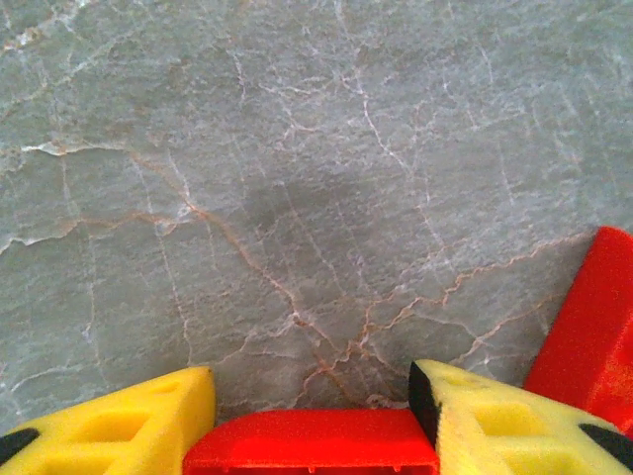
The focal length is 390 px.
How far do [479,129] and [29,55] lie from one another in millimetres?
107

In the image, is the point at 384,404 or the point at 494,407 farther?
the point at 384,404

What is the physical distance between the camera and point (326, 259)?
9.3 cm

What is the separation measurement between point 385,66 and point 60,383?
10.9 cm

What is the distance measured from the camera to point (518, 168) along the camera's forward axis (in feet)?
0.304

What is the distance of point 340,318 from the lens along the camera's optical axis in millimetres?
94

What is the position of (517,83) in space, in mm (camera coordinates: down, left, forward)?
(-37, -49, 92)

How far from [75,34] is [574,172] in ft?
0.401

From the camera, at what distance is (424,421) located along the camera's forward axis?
0.262ft

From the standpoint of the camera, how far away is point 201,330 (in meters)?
0.094

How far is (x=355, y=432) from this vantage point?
0.076 metres

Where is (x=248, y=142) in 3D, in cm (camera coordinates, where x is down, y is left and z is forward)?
(-2.3, 1.5, 9.1)

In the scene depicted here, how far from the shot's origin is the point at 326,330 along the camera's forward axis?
9.4cm

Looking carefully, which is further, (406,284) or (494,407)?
(406,284)

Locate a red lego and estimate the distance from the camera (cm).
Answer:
(312, 440), 7.3 cm

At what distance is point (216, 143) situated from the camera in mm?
91

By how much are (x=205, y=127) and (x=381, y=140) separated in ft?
0.136
